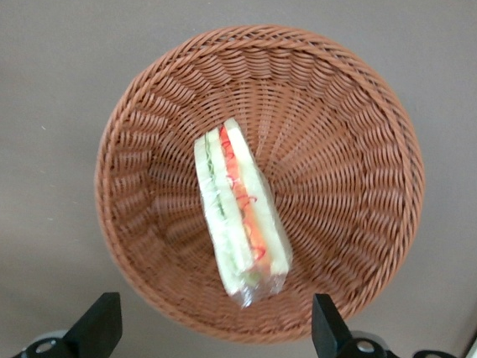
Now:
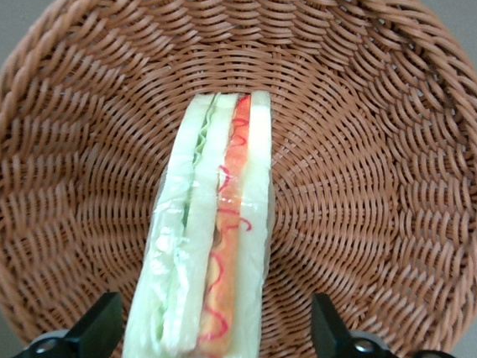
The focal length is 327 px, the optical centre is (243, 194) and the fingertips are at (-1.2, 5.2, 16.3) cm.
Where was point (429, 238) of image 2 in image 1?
[384, 188]
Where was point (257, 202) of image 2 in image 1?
[254, 184]
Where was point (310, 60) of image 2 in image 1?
[284, 85]
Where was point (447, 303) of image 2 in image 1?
[397, 233]
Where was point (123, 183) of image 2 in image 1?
[176, 187]
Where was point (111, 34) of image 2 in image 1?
[158, 99]
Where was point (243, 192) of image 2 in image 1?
[244, 183]
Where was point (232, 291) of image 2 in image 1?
[260, 234]
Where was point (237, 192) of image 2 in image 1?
[241, 185]
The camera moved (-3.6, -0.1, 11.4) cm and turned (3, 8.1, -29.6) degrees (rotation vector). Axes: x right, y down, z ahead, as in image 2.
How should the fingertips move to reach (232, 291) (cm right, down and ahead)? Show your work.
Match in image 1: (260, 234)
Lens distortion: small
With the camera's turn undone = (260, 234) rotated by (-3, -8.1, 29.6) degrees = (189, 243)
Disparity in y = 243 - 291 = -48 px
Pixels from centre = 243 - 194 = 49 px
Depth = (focal length * move down - pixels from centre * move ahead) / disparity = (327 * (-0.1) - 49 * 11.4) / (-48) = (-32.7 - 558.6) / (-48) = -591.3 / (-48) = 12.3 cm
Right of the camera = (x - centre x) * depth / focal length = (232 - 243) * 12.3 / 327 = -0.4 cm
Down from the camera = (y - centre y) * depth / focal length = (291 - 194) * 12.3 / 327 = 3.6 cm
From the fingertips = (right, down, depth) - fingertips = (-0.4, 3.6, 12.3) - (-1.2, 5.2, 16.3) = (0.8, -1.6, -4.0) cm
Would the fingertips close on that exact spot? no
